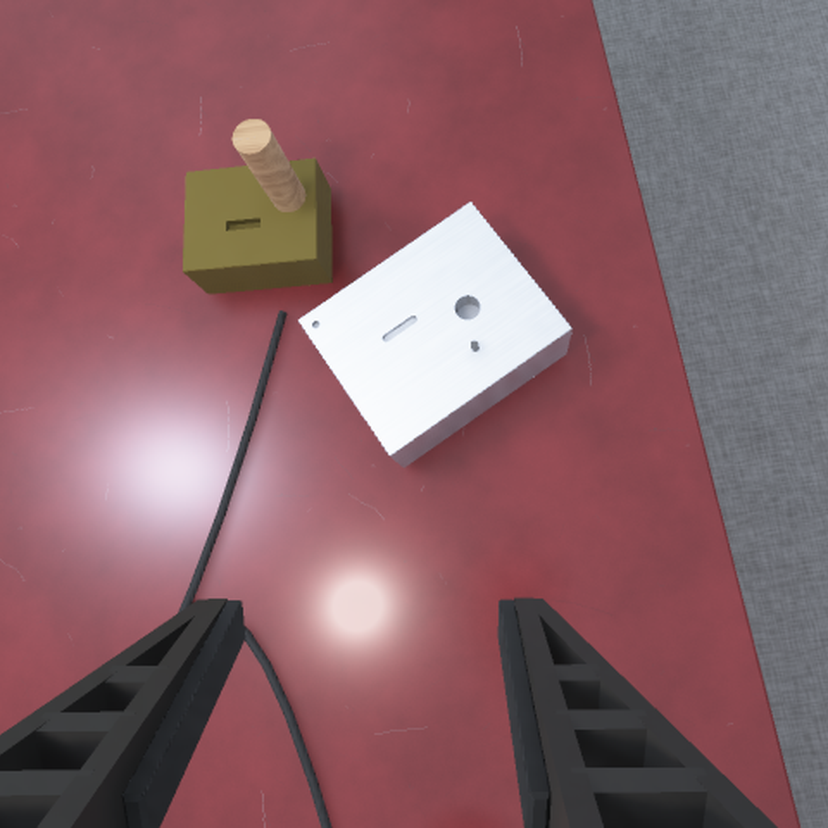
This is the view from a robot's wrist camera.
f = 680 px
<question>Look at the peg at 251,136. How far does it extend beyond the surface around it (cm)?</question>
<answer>approx. 6.7 centimeters</answer>
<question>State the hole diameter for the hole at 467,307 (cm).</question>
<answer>approx. 1.6 centimeters</answer>
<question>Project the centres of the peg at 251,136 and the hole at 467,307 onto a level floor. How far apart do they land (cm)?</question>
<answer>approx. 14.8 centimeters</answer>
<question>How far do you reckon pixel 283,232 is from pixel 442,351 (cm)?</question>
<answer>approx. 14.0 centimeters</answer>
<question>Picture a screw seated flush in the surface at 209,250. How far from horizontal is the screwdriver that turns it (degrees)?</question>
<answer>approx. 90 degrees</answer>
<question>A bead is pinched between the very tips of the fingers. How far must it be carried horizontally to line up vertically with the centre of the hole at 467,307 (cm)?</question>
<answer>approx. 16.0 centimeters</answer>
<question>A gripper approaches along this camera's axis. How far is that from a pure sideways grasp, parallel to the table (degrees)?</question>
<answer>approx. 75 degrees</answer>
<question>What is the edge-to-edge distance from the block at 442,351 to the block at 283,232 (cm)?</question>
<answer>approx. 3.4 centimeters</answer>
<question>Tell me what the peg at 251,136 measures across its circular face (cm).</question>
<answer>approx. 2.3 centimeters</answer>
